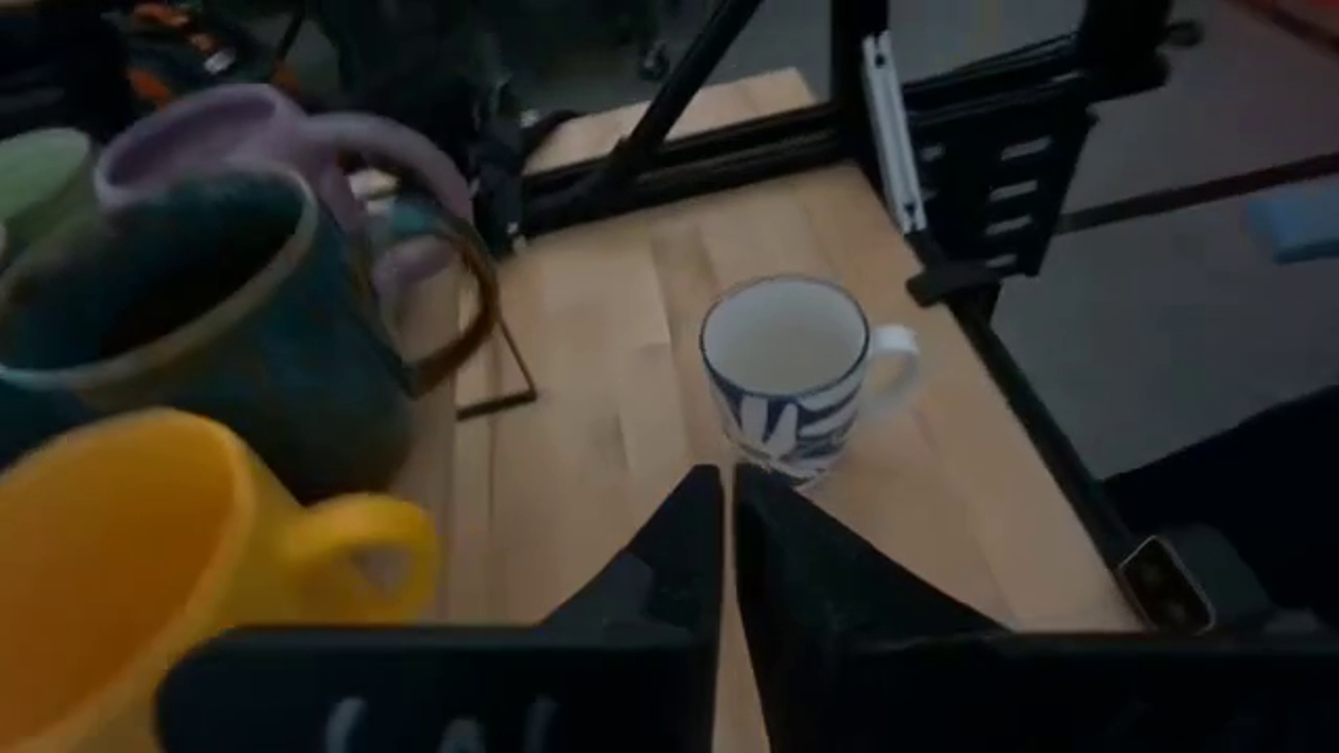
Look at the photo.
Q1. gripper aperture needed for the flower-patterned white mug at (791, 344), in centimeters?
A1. 9.3 cm

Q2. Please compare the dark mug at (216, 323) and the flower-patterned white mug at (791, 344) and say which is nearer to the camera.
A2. the dark mug

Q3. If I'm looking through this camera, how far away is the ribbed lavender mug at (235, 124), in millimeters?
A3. 279 mm

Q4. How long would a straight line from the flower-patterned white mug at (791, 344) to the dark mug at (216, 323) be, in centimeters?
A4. 24.6 cm

